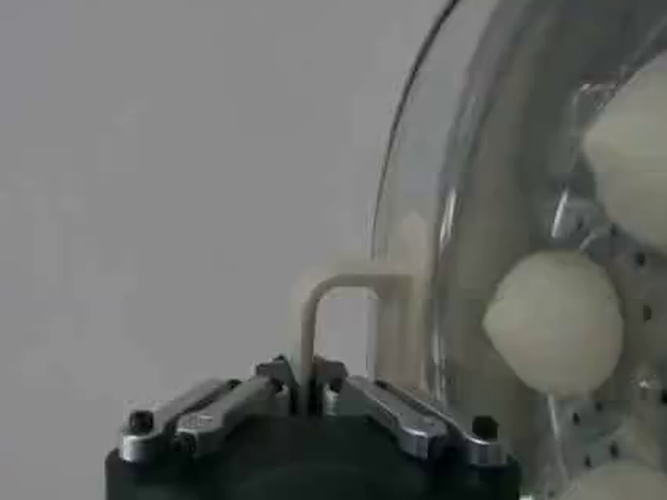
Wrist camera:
### At what distance from the camera does the steamed baozi at (553, 321) appear?
[A] 15 centimetres
[B] 9 centimetres
[C] 48 centimetres
[D] 27 centimetres
[D]

### The surface at (642, 345) — depth?
[A] 26 centimetres
[B] 12 centimetres
[A]

### Which one is deeper in the image, the surface at (634, 499) or the surface at (284, 7)?
[A] the surface at (284, 7)
[B] the surface at (634, 499)
[A]

### Looking at this photo, what's the depth of the surface at (266, 98)?
[A] 108 centimetres
[B] 50 centimetres
[B]

### Depth reading at the surface at (45, 451)?
[A] 90 centimetres
[B] 54 centimetres
[B]

### how far between the surface at (266, 98) and the steamed baozi at (553, 321)
[A] 21 centimetres
[B] 13 centimetres
[C] 34 centimetres
[D] 8 centimetres
[C]

### For this image, determine the depth of the surface at (32, 201).
[A] 23 centimetres
[B] 33 centimetres
[C] 49 centimetres
[C]

